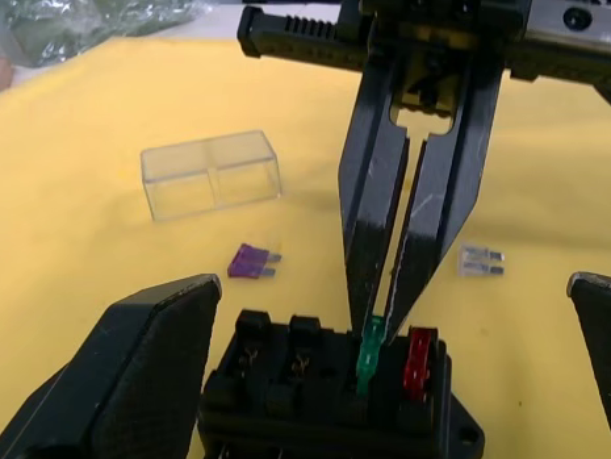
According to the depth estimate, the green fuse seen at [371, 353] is 126 mm from the camera.
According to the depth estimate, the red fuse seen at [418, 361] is 124 mm from the camera.
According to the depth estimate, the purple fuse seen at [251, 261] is 220 mm from the camera.
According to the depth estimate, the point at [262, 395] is 132 mm from the camera.
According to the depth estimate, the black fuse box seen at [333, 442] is 122 mm from the camera.
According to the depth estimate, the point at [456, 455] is 132 mm from the camera.
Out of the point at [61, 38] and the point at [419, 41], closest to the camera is the point at [419, 41].
